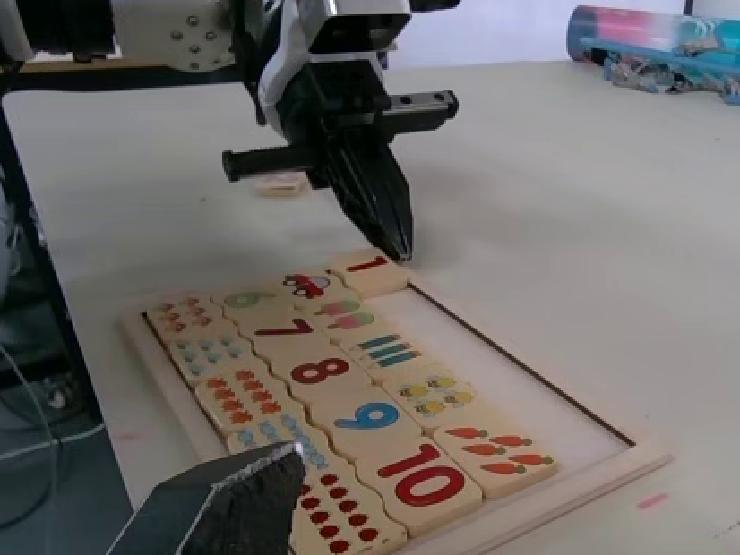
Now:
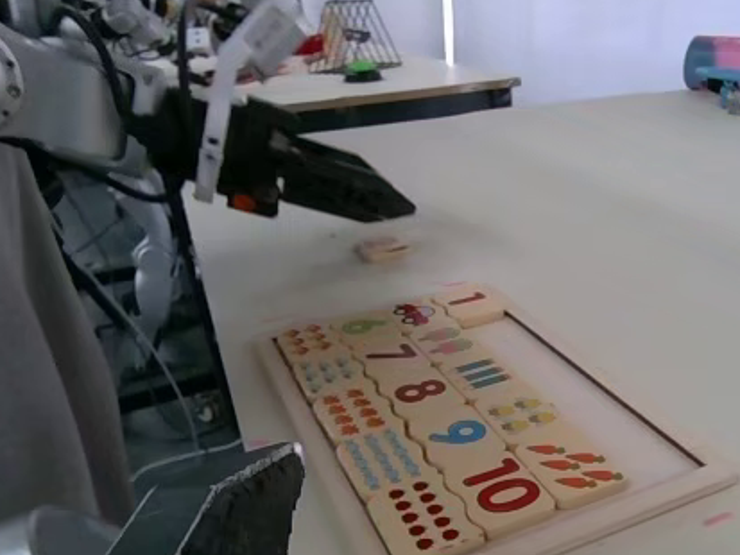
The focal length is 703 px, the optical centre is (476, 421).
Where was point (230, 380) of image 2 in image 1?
[88, 362]
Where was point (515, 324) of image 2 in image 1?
[419, 296]
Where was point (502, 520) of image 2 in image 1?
[425, 514]
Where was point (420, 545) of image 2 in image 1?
[334, 548]
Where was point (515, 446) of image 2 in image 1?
[432, 430]
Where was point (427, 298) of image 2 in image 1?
[320, 267]
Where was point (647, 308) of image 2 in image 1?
[556, 279]
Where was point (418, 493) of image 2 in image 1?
[327, 488]
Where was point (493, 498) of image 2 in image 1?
[413, 490]
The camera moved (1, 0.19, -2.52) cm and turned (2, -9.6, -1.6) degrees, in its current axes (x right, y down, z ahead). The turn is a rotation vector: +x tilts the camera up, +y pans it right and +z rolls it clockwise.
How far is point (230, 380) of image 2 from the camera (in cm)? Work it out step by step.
Same point in image 1: (88, 362)
Lens distortion: small
Without the rotation = (88, 362) rotated by (-2, 9.6, 1.6) degrees = (232, 382)
Disparity in x = 232 - 230 = 2 px, too small to triangulate
Depth by eye ≈ 32.1 cm
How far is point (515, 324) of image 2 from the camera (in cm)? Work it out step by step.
Same point in image 1: (419, 296)
Lens distortion: small
Without the rotation = (419, 296) rotated by (-2, 9.6, 1.6) degrees = (540, 321)
Disparity in x = 540 - 515 = 25 px
Pixels from centre = 540 - 476 = 64 px
Depth = (focal length × move right - pixels from centre × move ahead) / disparity = (703 × 1 - 64 × (-2.52)) / 25 = (703 - (-161.28)) / 25 = 864.28 / 25 = 34.6 cm
